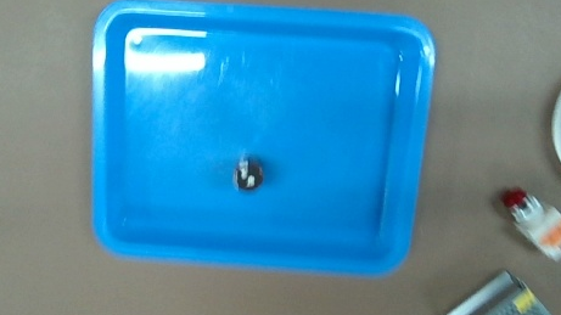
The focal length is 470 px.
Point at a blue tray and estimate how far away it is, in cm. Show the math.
Position in the image: (314, 95)
Opposite edges: (92, 126), (423, 148)
Size in pixels = √((423 − 92)² + (148 − 126)²) = 332 px
Physical size ≈ 33.5 cm
Distance = focal length × physical size ÷ size in pixels = 470 × 33.5 ÷ 332 = 47.4 cm
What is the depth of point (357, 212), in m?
0.52
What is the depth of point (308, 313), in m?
0.54
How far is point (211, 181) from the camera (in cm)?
51.4
